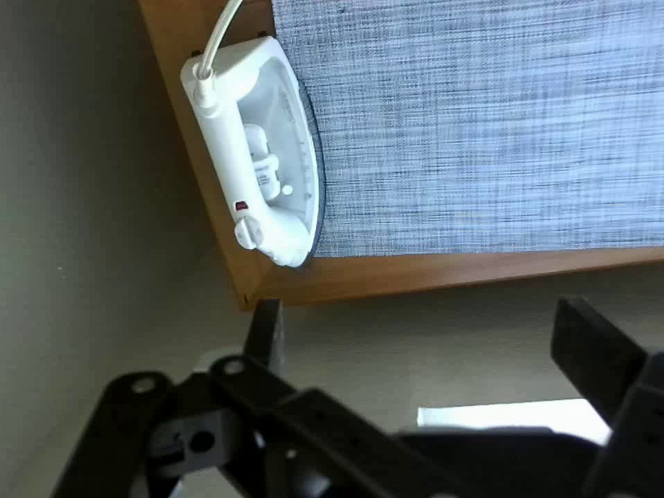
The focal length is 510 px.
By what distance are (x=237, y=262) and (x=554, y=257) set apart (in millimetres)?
361

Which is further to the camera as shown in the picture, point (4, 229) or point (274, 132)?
point (4, 229)

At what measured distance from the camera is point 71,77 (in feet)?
2.268

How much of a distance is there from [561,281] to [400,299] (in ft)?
0.659

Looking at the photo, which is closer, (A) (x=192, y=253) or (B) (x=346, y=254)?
(B) (x=346, y=254)

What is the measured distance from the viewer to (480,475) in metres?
0.085

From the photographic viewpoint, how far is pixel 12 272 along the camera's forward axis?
605 mm

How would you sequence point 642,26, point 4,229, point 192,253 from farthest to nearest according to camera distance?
point 192,253 > point 4,229 > point 642,26

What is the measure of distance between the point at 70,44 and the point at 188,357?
46.0 cm

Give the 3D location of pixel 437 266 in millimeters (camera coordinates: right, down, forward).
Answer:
(122, 21, 591)

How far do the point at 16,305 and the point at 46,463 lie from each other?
7.85 inches

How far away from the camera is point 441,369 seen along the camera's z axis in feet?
1.904

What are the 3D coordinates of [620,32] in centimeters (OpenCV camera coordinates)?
(26.3, -19.8, 46.8)

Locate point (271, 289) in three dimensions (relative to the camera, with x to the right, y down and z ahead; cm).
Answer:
(-7.6, 5.1, 63.6)

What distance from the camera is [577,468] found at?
0.086m

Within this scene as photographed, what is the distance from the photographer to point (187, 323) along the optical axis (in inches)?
30.33

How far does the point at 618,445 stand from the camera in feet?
0.270

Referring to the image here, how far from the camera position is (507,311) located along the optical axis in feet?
2.056

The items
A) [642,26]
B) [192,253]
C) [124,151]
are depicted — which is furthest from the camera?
[192,253]

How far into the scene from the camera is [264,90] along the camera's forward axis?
1.584 ft

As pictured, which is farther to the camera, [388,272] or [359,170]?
[388,272]

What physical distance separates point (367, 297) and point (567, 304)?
52.6 centimetres

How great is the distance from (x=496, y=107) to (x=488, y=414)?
311 mm
